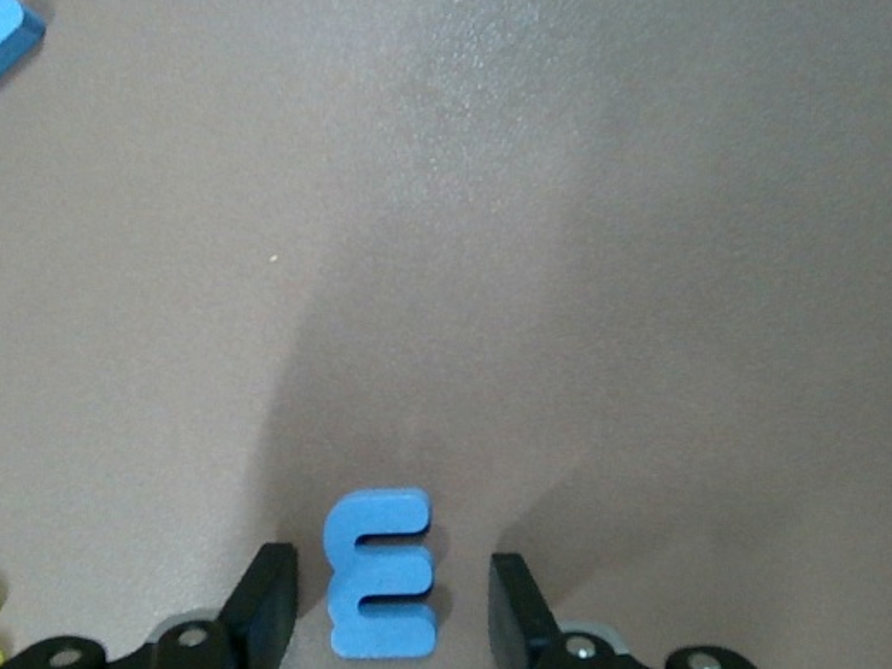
length the blue E-like letter seen at (378, 573) please
In centimeters, please. 3.8 centimetres
What's the actual width across the blue E-like letter seen at (378, 573), in centimeters? 2.3 centimetres
